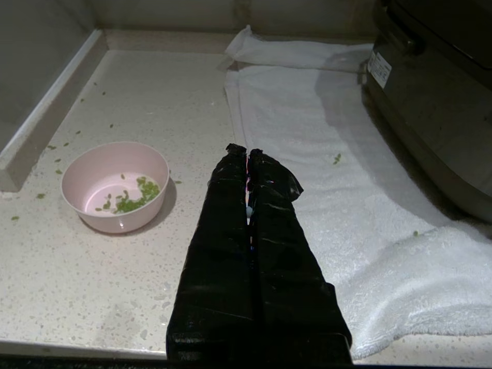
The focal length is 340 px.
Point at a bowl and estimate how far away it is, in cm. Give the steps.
Position in the image: (104, 173)
Opposite edges: (80, 217), (157, 151)
Size in pixels = sqrt((157 - 80)^2 + (217 - 151)^2) = 101 px
Physical size ≈ 11.9 cm
Distance = focal length * physical size / size in pixels = 340 * 11.9 / 101 = 40.1 cm
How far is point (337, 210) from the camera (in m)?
0.400
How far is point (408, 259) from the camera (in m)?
0.348
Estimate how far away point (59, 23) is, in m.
0.528
